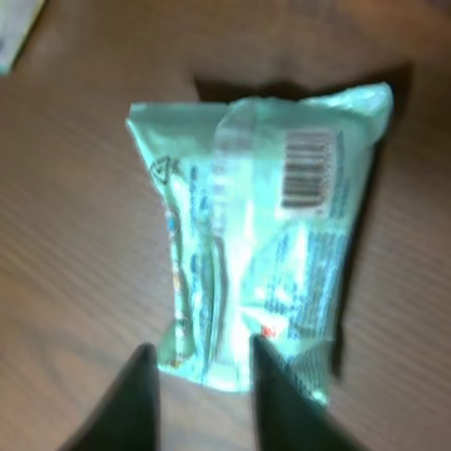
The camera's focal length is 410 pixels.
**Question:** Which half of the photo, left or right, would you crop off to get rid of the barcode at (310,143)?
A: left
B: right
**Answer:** B

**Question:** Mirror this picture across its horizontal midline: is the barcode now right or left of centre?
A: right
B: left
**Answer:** A

